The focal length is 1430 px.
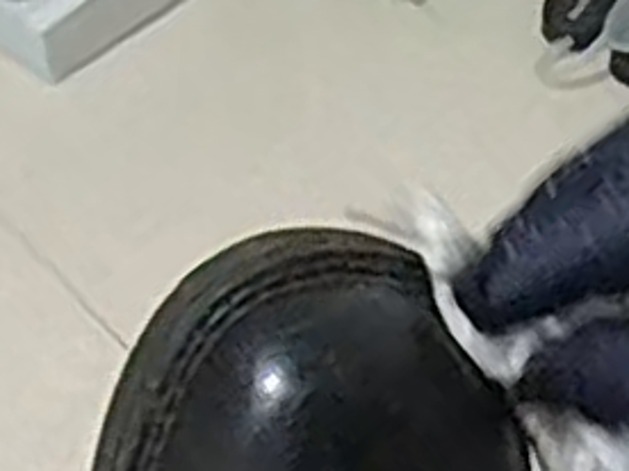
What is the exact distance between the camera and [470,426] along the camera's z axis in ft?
0.985

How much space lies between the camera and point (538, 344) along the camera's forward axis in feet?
0.941

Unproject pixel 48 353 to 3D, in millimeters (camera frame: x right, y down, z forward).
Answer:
(-221, 99, 1191)

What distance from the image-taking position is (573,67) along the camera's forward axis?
54.96 inches

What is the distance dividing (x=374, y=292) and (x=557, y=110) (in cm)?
112.1

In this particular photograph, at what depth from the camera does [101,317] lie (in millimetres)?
1225

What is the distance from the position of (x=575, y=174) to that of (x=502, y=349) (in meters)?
0.039

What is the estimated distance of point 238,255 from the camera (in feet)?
0.956

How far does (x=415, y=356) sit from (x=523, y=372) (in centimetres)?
2.2

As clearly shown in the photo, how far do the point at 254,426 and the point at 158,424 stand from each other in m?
0.020

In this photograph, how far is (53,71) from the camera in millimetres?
1415

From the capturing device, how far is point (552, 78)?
141.2cm

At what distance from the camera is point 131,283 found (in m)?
1.282

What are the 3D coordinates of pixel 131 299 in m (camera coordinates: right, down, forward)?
(-0.162, 0.056, 1.263)

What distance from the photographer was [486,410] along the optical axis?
0.303m

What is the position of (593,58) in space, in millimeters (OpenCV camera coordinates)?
(270, -172, 1386)
